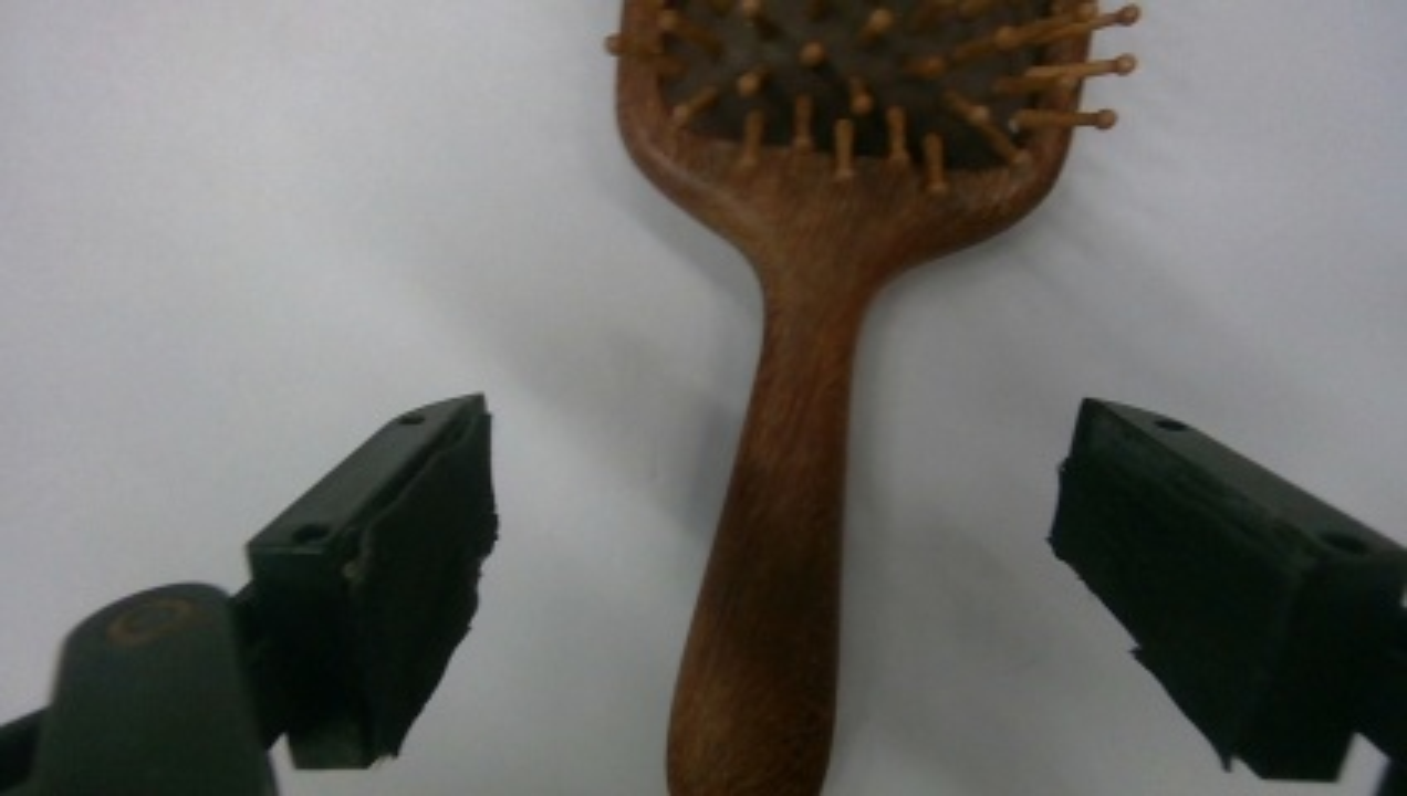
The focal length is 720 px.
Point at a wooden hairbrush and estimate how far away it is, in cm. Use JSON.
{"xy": [851, 124], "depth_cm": 11.8}
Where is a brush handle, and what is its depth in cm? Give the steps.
Location: (754, 691)
Opposite edges: (716, 543), (841, 556)
Size in pixels = sqrt((841 - 716)**2 + (556 - 543)**2) = 126 px
Real size ~ 2.2 cm
Distance = focal length * real size / size in pixels = 720 * 2.2 / 126 = 12.6 cm
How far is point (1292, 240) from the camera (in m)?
0.14
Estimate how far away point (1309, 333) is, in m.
0.14
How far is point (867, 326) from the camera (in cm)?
14.1
